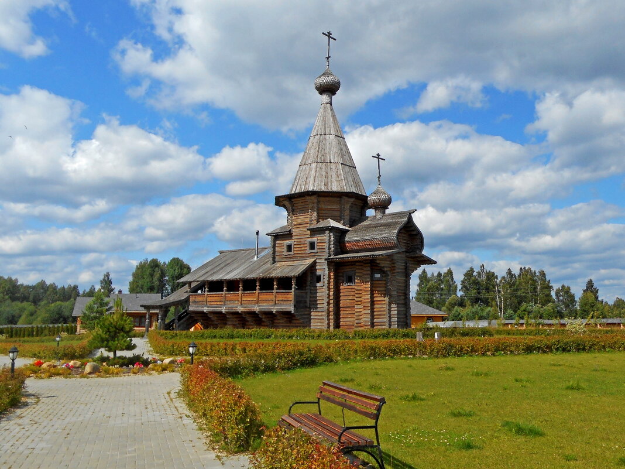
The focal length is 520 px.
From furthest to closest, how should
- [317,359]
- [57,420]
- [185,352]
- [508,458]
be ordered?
[185,352] > [317,359] > [57,420] > [508,458]

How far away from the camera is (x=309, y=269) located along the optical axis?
3017 cm

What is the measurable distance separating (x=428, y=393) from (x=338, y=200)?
21002 millimetres

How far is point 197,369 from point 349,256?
17.7 meters

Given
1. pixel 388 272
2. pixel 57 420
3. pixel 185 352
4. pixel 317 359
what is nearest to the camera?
pixel 57 420

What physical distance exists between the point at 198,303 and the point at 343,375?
910 inches

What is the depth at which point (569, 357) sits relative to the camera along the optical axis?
791 inches

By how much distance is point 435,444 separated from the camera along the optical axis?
730 centimetres

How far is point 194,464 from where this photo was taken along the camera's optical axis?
21.5 feet

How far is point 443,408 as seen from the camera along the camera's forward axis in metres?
9.77

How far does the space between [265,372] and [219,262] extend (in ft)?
83.1

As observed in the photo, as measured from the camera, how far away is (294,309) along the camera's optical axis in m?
29.3

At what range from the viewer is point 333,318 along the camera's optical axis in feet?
95.3

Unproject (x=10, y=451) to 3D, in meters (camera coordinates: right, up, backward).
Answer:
(-4.19, -3.01, -7.18)

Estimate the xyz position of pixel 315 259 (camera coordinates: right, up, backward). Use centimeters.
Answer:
(15, -143, -3019)

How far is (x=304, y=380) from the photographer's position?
13.6 metres

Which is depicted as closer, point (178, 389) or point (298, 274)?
point (178, 389)

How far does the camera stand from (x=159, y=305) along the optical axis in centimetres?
3828

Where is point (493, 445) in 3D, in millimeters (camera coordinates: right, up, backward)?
(2528, -2941, -7227)

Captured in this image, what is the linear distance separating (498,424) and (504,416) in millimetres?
779

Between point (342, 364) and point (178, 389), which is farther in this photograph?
point (342, 364)

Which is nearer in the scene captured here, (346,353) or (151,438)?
(151,438)

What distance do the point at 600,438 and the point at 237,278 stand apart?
2762cm
